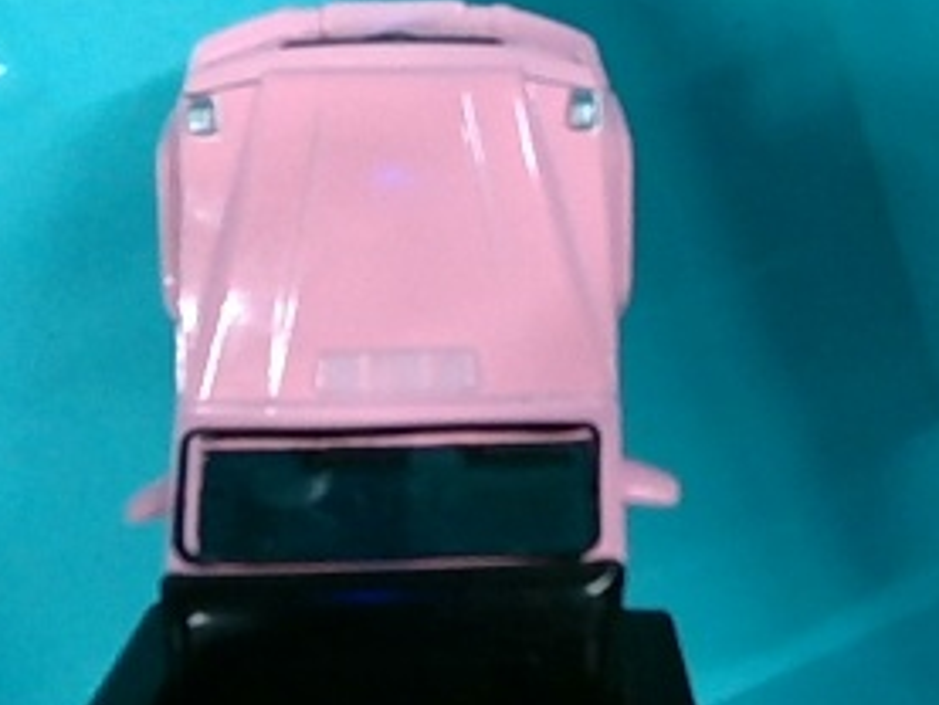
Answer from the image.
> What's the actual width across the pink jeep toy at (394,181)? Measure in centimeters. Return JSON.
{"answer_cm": 5.1}
